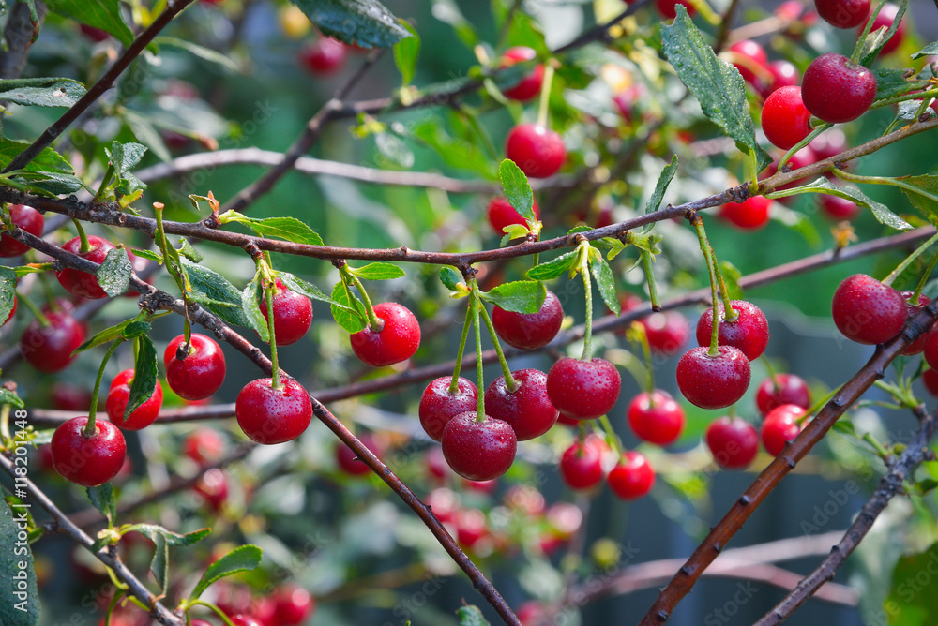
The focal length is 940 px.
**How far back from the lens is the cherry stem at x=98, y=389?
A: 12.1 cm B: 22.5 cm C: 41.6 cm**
B

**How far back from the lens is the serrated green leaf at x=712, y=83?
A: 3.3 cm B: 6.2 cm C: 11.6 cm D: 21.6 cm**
D

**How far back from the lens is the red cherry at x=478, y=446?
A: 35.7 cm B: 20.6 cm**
B

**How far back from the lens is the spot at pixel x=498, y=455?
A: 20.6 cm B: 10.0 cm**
A

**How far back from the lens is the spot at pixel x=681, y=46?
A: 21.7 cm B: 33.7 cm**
A

